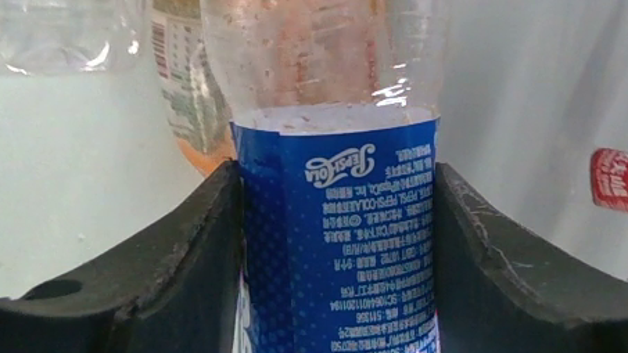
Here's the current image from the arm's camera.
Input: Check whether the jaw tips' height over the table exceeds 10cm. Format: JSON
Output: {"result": true}
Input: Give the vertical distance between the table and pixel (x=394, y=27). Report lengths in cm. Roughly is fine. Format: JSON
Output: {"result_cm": 20}
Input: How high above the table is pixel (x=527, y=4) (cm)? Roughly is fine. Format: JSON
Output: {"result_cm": 0}
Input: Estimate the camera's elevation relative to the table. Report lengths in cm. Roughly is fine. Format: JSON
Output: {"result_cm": 30}
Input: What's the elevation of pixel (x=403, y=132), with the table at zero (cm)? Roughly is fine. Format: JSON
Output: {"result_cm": 21}
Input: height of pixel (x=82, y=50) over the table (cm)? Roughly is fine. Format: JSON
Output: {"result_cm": 5}
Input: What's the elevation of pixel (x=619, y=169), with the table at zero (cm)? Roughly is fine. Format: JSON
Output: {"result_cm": 7}
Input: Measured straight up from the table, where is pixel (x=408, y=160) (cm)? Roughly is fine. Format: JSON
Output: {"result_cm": 21}
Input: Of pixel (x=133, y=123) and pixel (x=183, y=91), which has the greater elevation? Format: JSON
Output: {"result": "pixel (x=183, y=91)"}
